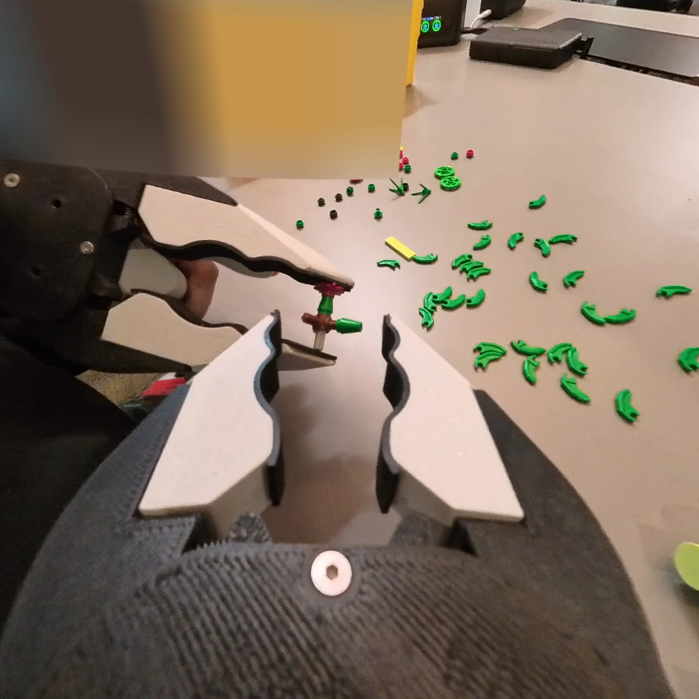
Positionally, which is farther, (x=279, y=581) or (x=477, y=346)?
(x=477, y=346)

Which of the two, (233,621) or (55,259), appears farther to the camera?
(55,259)

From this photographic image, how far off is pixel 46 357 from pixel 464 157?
0.396 metres

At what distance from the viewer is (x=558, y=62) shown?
427 mm

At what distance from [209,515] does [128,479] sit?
20 millimetres

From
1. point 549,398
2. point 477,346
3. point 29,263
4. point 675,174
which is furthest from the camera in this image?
point 675,174

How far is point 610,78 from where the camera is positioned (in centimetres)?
39.6

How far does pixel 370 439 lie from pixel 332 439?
0.022m

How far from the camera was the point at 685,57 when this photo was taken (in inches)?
15.71

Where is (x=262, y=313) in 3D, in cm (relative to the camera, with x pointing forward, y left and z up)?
(26.2, 7.1, 2.9)

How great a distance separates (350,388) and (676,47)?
0.593 meters

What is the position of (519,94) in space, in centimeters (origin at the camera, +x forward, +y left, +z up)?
(40.6, -20.5, 30.9)

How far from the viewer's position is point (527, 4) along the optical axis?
1.934ft

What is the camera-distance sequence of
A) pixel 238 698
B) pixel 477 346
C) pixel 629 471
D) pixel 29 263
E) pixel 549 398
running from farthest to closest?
pixel 477 346 → pixel 549 398 → pixel 629 471 → pixel 29 263 → pixel 238 698

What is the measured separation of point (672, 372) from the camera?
195mm

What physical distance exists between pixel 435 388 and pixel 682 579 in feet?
0.456

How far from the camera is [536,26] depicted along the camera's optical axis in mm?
524

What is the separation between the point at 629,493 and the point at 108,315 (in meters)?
0.254

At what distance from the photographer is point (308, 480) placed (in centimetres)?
18.6

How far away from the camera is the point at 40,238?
0.430 ft

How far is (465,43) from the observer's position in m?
0.530

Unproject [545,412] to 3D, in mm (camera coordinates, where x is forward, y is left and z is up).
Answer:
(192, -110, -35)

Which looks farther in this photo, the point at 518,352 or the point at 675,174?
the point at 675,174
